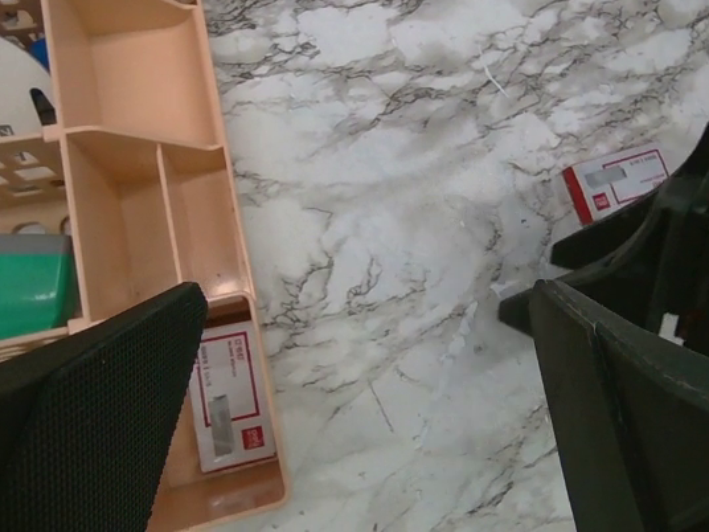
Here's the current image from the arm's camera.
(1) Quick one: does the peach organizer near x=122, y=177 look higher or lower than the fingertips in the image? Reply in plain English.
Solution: In the image, the peach organizer near x=122, y=177 appears higher than the fingertips.
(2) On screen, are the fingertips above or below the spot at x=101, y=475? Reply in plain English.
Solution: In the frame, the fingertips are above the spot at x=101, y=475.
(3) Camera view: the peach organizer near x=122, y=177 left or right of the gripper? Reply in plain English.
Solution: With the gripper as reference, the peach organizer sits to the left.
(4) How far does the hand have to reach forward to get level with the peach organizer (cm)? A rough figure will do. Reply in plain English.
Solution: Along the gripper's pointing direction, the peach organizer lies ahead of the fingertips by 12 cm.
